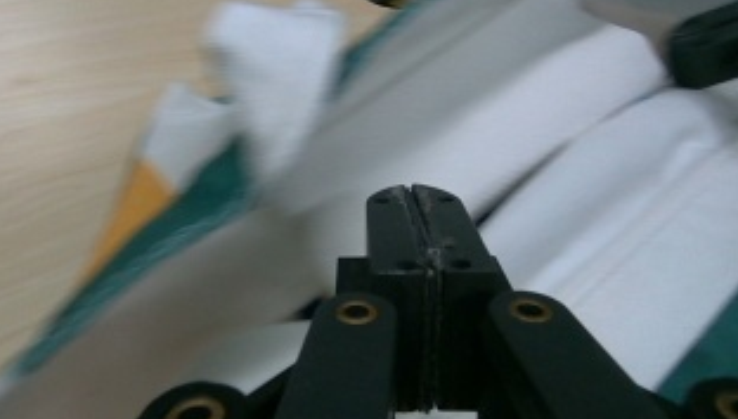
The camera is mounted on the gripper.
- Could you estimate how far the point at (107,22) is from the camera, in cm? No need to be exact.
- Roughly 31 cm from the viewpoint.
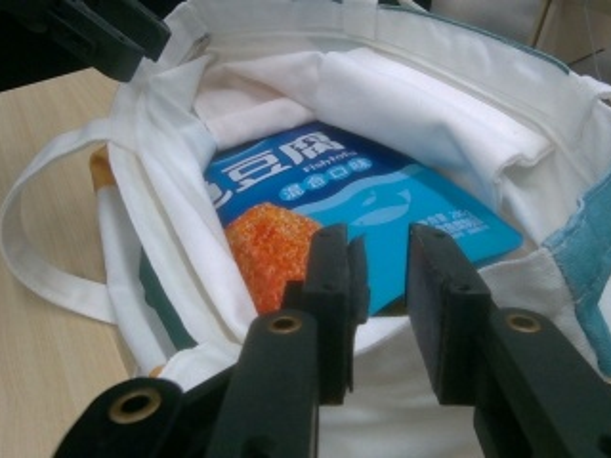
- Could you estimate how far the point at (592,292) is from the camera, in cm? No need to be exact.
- Roughly 12 cm from the viewpoint.
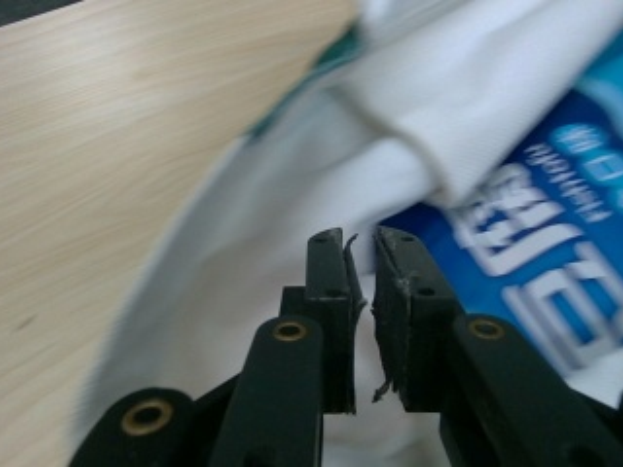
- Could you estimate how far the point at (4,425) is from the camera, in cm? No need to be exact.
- Roughly 19 cm from the viewpoint.
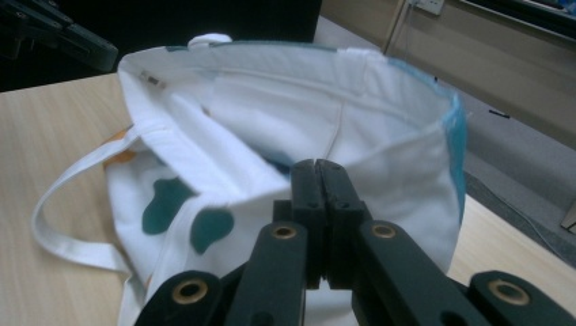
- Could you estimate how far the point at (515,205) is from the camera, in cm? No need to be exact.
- Roughly 156 cm from the viewpoint.
